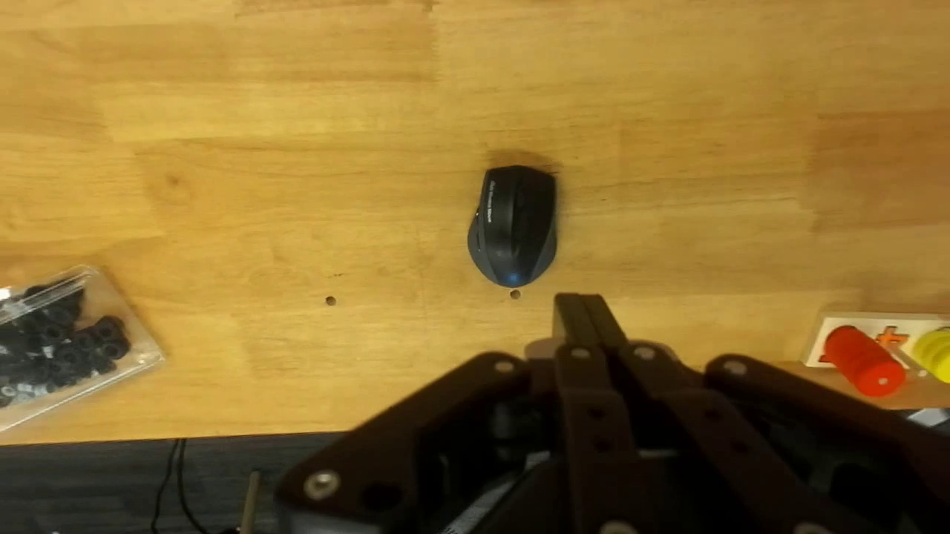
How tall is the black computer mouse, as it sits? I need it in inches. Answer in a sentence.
I'd say 2.0 inches.

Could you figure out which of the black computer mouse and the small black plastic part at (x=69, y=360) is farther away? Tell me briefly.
the small black plastic part

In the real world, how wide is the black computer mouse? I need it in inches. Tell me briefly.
About 2.5 inches.

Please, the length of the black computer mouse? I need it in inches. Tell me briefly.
About 3.6 inches, I think.

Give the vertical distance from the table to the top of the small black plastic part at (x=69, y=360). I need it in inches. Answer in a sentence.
It reaches 0.9 inches.

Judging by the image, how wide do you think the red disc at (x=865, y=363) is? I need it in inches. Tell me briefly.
Best guess: 1.4 inches.

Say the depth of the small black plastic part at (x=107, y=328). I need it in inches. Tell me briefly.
About 18.6 inches.

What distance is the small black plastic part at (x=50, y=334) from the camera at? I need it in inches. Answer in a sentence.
The depth is 18.4 inches.

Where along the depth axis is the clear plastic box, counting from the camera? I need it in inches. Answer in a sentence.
The camera is 18.5 inches from the clear plastic box.

